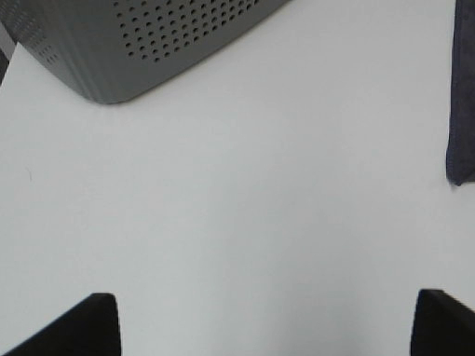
Is the grey perforated basket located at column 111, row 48 higher or lower than the gripper's aim point in the wrist camera, and by what distance (centimetres)? No need to be exact.
up 6 cm
Which way to the grey perforated basket from the tool tip, left or right?
left
How far must I push the gripper forward so the fingertips line up with the grey perforated basket (centimetres)? No need to be exact.
28 cm
